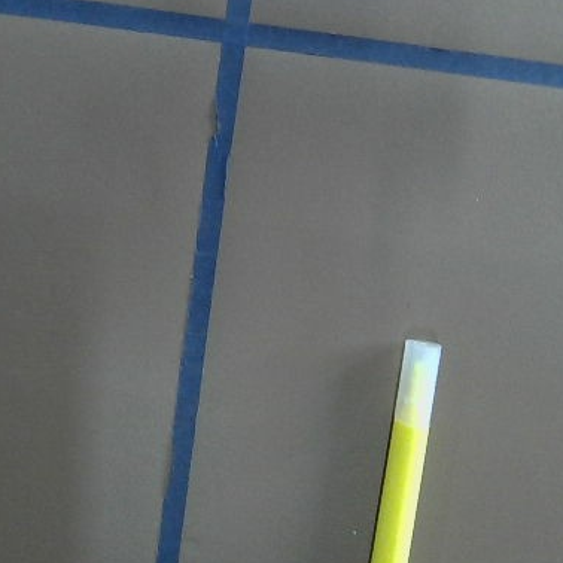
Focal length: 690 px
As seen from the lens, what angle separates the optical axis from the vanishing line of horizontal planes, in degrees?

~79°

